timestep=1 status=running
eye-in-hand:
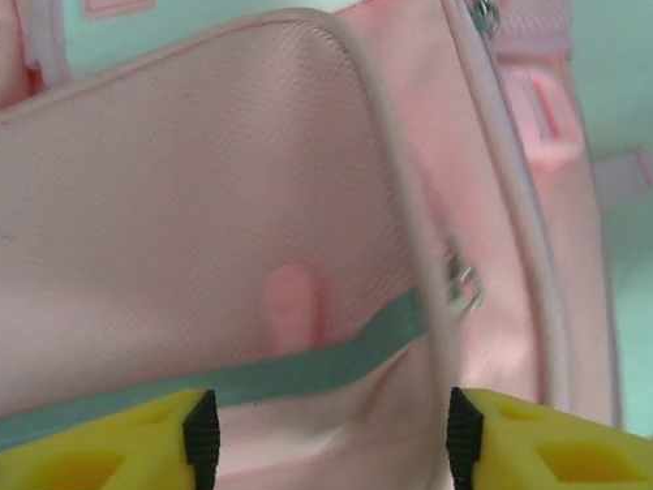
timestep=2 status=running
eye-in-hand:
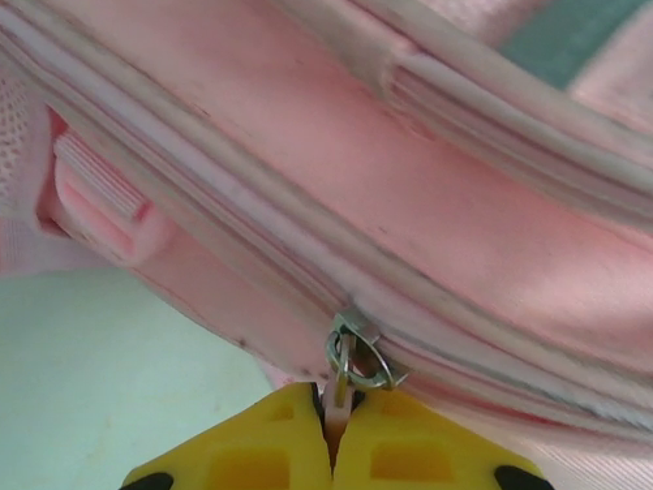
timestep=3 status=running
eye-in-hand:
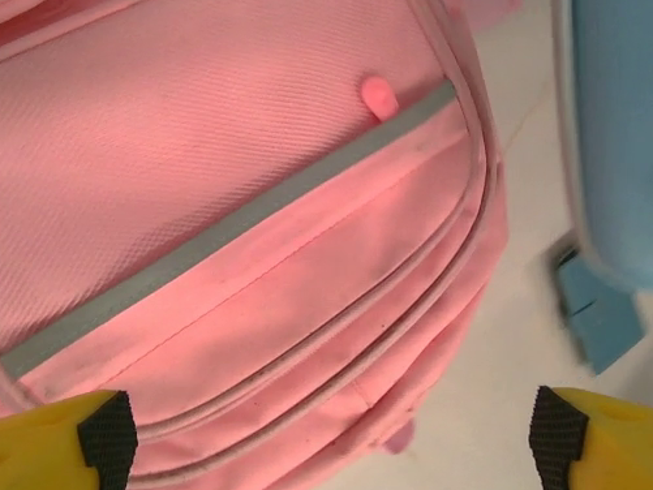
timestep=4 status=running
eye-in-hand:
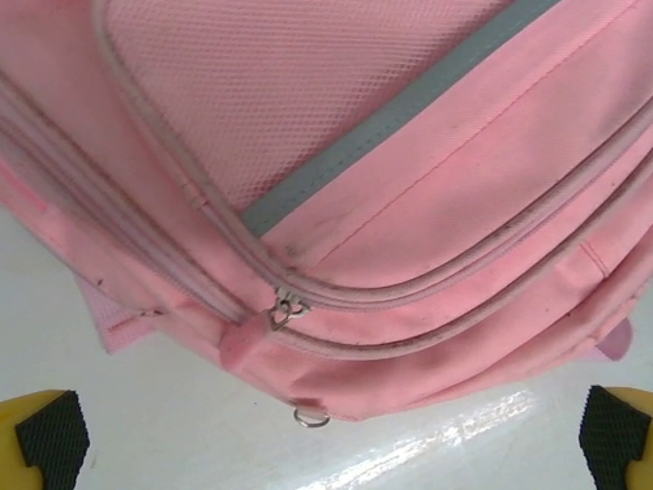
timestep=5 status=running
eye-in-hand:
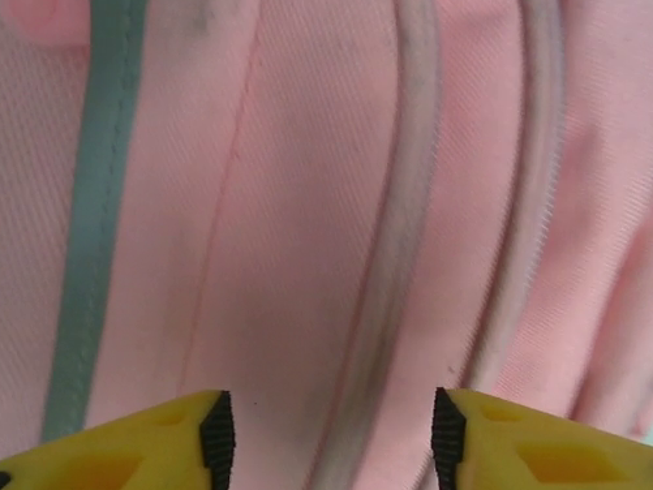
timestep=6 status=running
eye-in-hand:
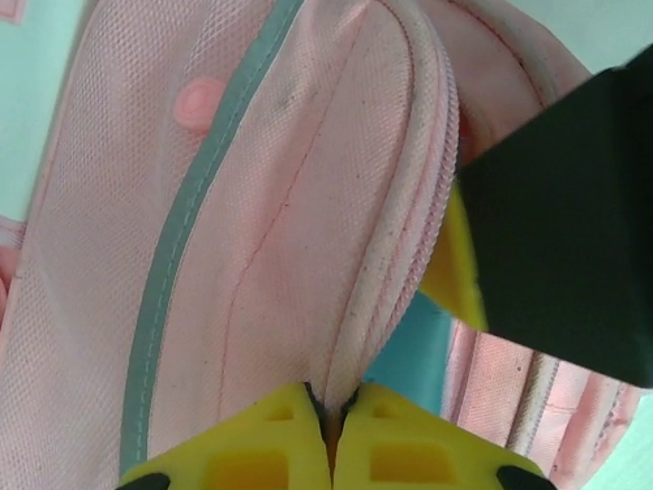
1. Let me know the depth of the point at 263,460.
0.072 m
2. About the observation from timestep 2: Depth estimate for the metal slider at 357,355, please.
0.084 m
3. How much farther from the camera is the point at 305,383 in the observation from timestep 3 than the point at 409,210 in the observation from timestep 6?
0.130 m
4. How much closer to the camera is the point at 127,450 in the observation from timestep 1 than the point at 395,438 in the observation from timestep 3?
0.281 m
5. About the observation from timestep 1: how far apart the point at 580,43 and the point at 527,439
0.294 m
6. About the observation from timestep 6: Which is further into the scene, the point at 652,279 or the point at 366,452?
the point at 652,279
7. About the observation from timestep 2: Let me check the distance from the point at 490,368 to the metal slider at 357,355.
0.021 m
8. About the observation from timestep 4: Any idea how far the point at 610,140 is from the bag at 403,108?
0.083 m
